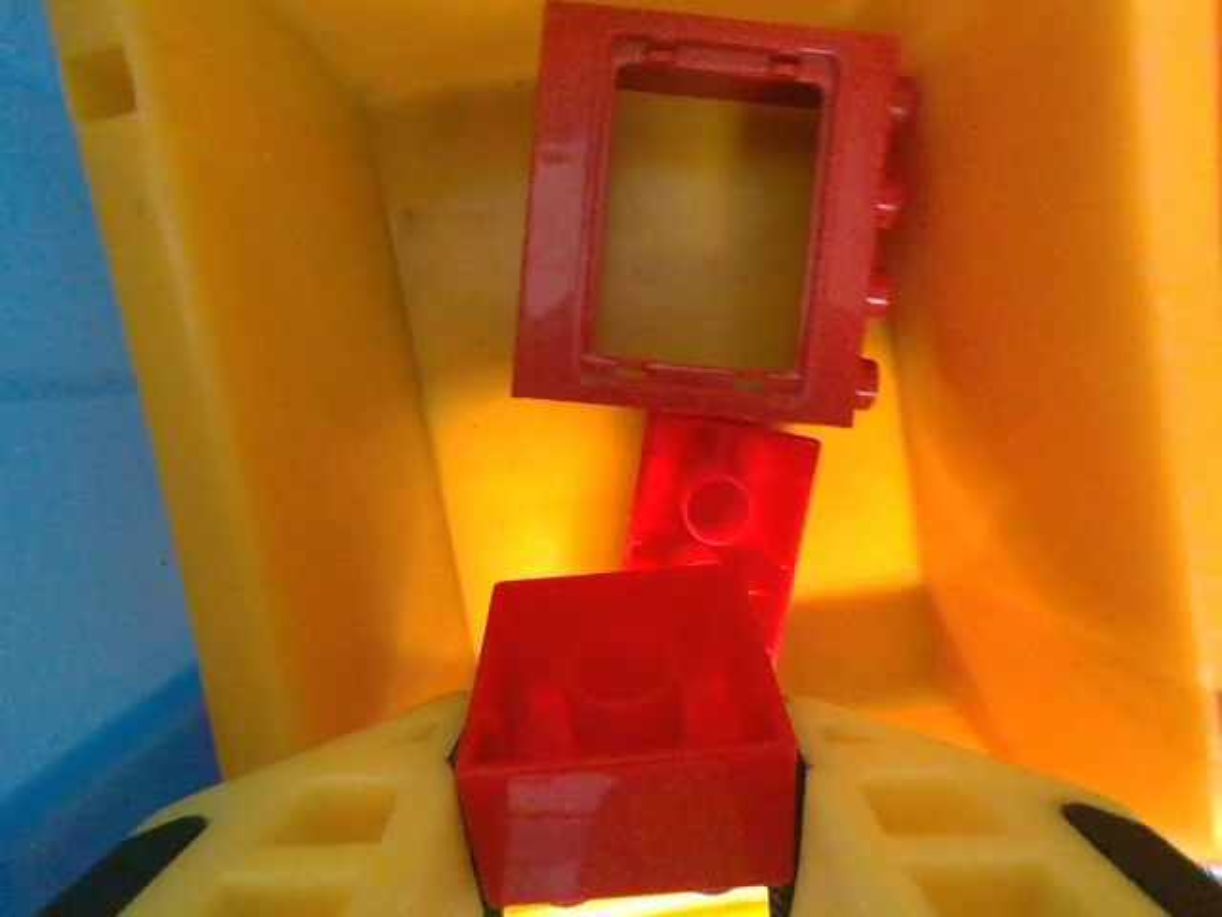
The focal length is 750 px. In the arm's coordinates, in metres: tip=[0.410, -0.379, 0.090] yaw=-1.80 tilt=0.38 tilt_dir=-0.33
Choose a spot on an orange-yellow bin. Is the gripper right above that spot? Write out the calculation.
Orange-yellow bin: pixel (287, 383)
Spot straight below the gripper: (631, 732)
Offset right in the image ~ -0.043 m
Offset up in the image ~ 0.044 m
Image right, in the arm's axes = (cos(yaw), sin(yaw)) = (cos(-1.80), sin(-1.80)) = (-0.227, -0.974)
Image up, in the arm's axes = (-sin(yaw), cos(yaw)) = (0.974, -0.227)
Move = offset right * image right + offset up * image up = -0.043 * (-0.227, -0.974) + 0.044 * (0.974, -0.227) = (0.053, 0.032) m
Goal = tip + move = (0.410, -0.379) + (0.053, 0.032) = (0.463, -0.347) m
Distance to move = sqrt(0.053**2 + 0.032**2) = 0.062 m
Lined up (within 0.02 m)? 0.062 >= 0.02, so no
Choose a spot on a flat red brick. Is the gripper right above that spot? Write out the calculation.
Flat red brick: pixel (722, 507)
Spot straight below the gripper: (631, 732)
Offset right in the image ~ 0.020 m
Offset up in the image ~ 0.022 m
Image right, in the arm's axes = (cos(yaw), sin(yaw)) = (cos(-1.80), sin(-1.80)) = (-0.227, -0.974)
Image up, in the arm's axes = (-sin(yaw), cos(yaw)) = (0.974, -0.227)
Move = offset right * image right + offset up * image up = 0.020 * (-0.227, -0.974) + 0.022 * (0.974, -0.227) = (0.017, -0.024) m
Goal = tip + move = (0.410, -0.379) + (0.017, -0.024) = (0.427, -0.403) m
Distance to move = sqrt(0.017**2 + (-0.024)**2) = 0.029 m
Lined up (within 0.02 m)? 0.029 >= 0.02, so no
